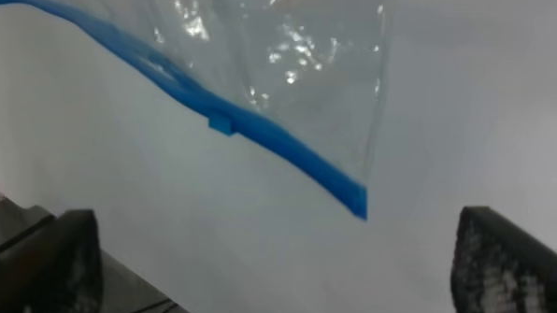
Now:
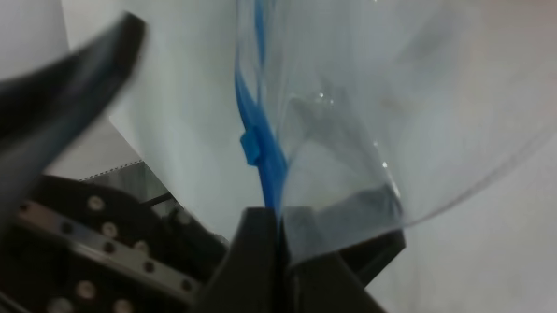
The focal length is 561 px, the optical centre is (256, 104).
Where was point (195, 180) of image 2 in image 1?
[4, 160]
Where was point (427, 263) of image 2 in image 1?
[161, 143]
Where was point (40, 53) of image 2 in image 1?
out of view
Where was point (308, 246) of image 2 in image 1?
on the gripper
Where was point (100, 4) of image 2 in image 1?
out of view
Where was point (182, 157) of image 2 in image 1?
out of view
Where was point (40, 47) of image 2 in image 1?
out of view
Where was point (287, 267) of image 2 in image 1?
on the gripper
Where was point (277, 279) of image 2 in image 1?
on the gripper
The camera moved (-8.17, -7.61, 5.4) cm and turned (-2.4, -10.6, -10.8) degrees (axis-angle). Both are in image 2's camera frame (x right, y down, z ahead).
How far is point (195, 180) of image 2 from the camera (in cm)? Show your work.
Same point in image 1: (4, 160)
Lens distortion: small
With the camera's turn undone = (4, 160) rotated by (2.4, 10.6, 10.8) degrees = (117, 98)
Shift in y = 98 − 180 = -82 px
Pixels from centre = 98 − 104 = -6 px
Depth = (focal length × move down − pixels from centre × move ahead) / shift = (561 × (-7.61) − (-6) × 5.4) / (-82) = (-4269.21 − (-32.4)) / (-82) = -4236.81 / (-82) = 51.7 cm
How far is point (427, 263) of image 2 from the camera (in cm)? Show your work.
Same point in image 1: (161, 143)
Lens distortion: small
With the camera's turn undone = (161, 143) rotated by (2.4, 10.6, 10.8) degrees = (262, 111)
Shift in x = 262 − 427 = -165 px
Pixels from centre = 262 − 256 = 6 px
Depth = (focal length × move right − pixels from centre × move ahead) / shift = (561 × (-8.17) − 6 × 5.4) / (-165) = (-4583.37 − 32.4) / (-165) = -4615.77 / (-165) = 28.0 cm
